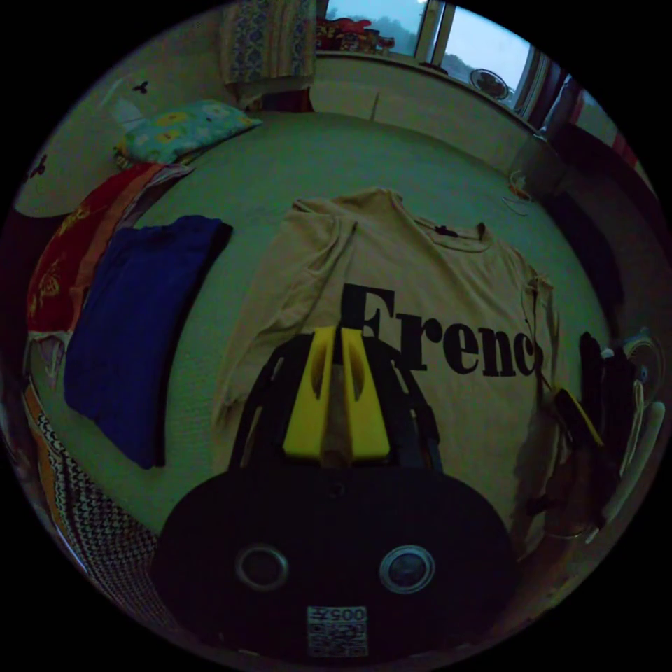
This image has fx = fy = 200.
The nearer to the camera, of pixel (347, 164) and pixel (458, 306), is pixel (458, 306).
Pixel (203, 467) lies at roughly 183mm from the camera.
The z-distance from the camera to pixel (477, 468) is 210mm.
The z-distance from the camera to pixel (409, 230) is 306mm.
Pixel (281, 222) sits 285mm from the camera.
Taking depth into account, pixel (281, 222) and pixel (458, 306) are 323mm apart.
